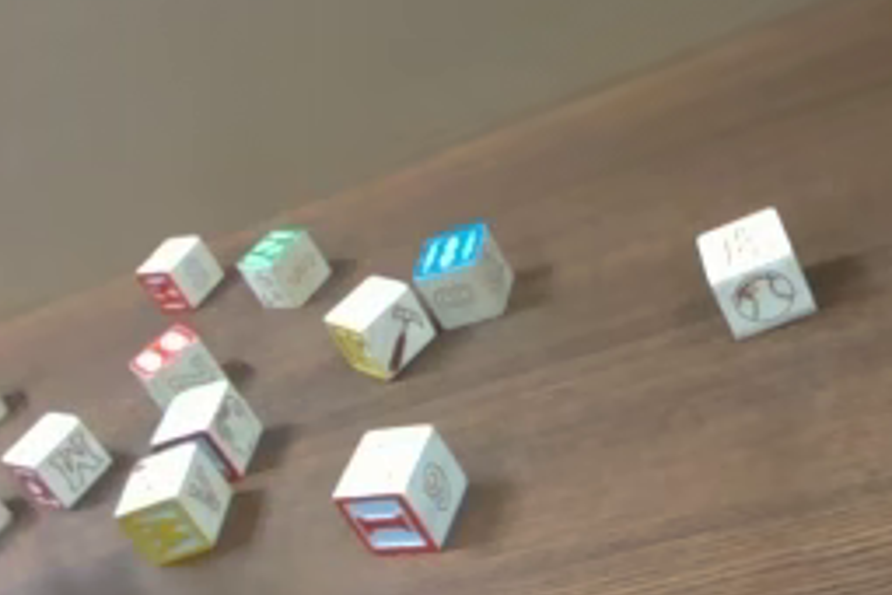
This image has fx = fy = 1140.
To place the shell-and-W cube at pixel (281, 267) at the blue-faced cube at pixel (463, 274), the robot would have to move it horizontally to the right in the image.
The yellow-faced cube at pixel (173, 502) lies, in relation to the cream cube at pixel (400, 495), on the left side of it in the image.
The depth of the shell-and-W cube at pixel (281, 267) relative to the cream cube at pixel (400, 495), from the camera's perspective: farther.
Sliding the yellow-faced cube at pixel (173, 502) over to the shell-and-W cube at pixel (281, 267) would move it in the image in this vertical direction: up.
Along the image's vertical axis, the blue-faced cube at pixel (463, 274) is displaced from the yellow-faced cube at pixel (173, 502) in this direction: up.
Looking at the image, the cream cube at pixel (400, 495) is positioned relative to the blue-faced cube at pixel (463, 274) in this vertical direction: down.
